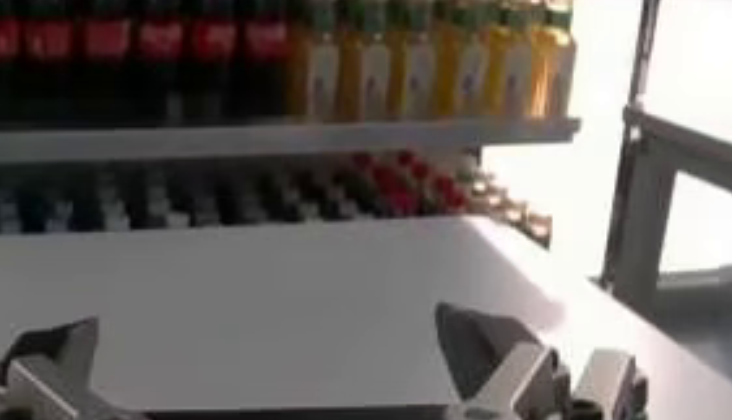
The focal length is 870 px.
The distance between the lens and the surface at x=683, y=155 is 111.9 centimetres.
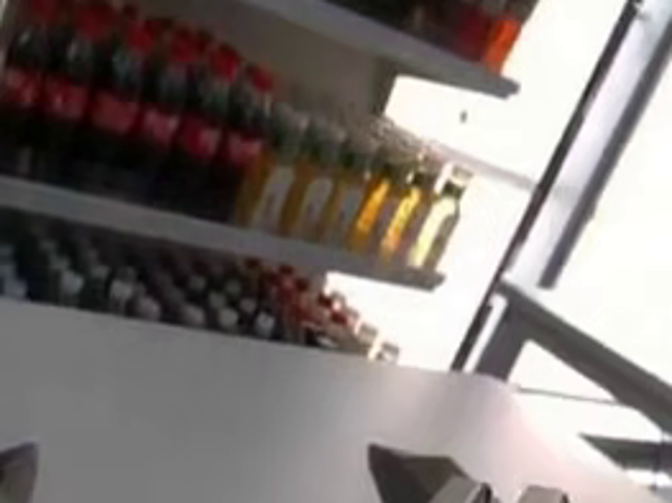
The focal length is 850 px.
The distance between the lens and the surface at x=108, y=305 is 121.3 centimetres.
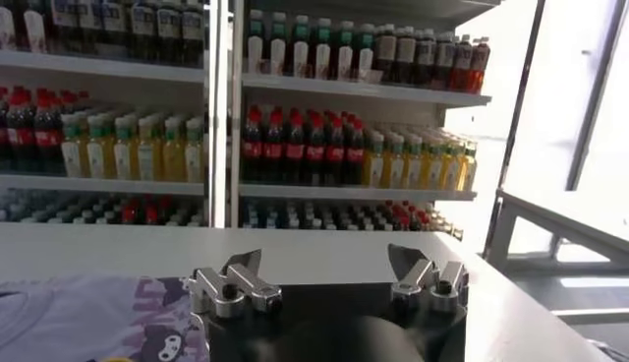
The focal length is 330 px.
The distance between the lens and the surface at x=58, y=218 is 106.8 centimetres.
